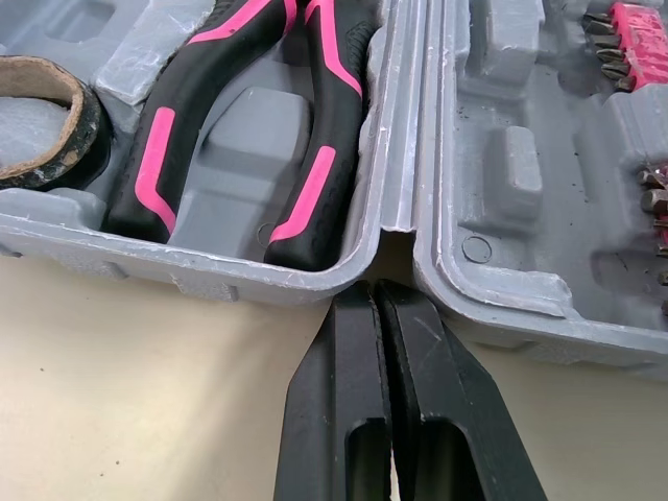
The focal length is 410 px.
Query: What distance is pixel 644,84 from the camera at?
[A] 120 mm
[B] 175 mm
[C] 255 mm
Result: A
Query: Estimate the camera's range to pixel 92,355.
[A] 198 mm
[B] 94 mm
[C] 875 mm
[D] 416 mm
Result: B
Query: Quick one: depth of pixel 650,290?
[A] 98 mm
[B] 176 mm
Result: A
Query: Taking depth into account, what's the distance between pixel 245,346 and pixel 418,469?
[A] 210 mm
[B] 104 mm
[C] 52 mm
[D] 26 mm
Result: C
